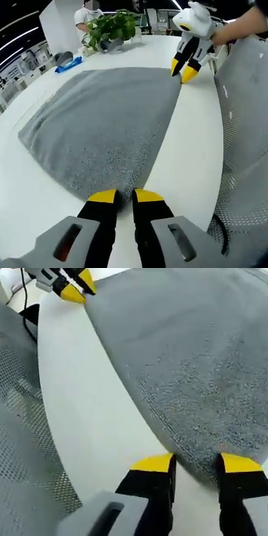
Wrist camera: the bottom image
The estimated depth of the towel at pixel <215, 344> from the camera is 6.1 inches.
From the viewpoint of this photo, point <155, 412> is 5.7 inches away.
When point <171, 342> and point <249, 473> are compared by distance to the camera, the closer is point <249, 473>.
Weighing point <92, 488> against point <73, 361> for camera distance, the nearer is point <92, 488>.
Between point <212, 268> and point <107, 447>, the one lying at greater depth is point <212, 268>.
